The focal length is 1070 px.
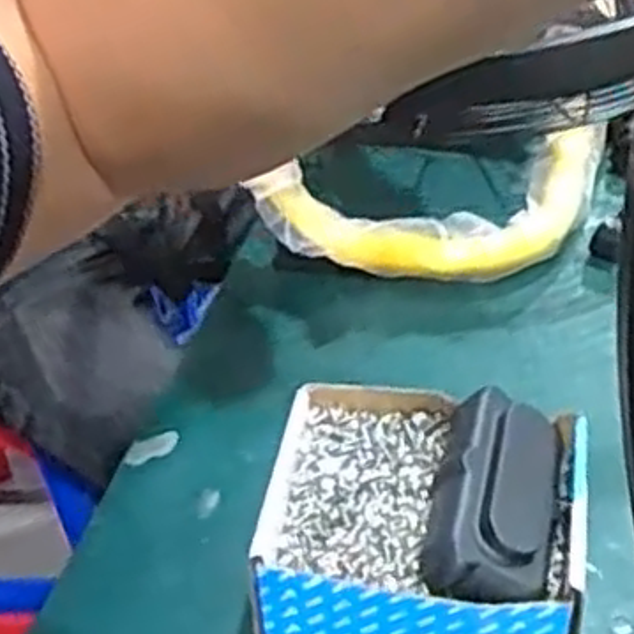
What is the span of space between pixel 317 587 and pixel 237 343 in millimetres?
244

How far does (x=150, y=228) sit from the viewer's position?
981mm

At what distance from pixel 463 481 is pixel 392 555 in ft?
0.143

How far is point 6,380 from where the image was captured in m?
0.873

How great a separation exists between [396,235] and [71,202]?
327 millimetres

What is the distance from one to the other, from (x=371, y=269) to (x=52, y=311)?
31.8cm

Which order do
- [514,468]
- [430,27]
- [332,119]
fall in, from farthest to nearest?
[514,468]
[332,119]
[430,27]

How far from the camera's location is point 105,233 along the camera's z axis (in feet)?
3.036

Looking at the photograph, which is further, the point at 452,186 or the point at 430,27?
the point at 452,186

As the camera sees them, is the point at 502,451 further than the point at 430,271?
No

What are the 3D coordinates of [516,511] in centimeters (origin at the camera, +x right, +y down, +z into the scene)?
(7.9, 7.6, 41.3)

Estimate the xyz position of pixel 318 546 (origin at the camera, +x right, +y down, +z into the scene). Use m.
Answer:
(0.001, 0.096, 0.441)

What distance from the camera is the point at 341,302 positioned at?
2.118 feet

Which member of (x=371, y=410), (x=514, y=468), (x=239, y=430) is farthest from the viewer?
(x=239, y=430)

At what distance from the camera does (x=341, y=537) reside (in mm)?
446

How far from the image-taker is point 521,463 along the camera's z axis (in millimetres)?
436

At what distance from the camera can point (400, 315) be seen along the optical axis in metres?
0.637

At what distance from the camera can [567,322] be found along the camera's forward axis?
0.627 m

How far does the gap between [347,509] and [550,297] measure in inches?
9.67

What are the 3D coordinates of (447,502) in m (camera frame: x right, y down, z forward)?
(0.052, 0.074, 0.419)

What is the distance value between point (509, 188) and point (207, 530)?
1.153 ft

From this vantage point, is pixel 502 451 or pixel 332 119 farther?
pixel 502 451

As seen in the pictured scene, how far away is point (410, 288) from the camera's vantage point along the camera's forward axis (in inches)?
25.56
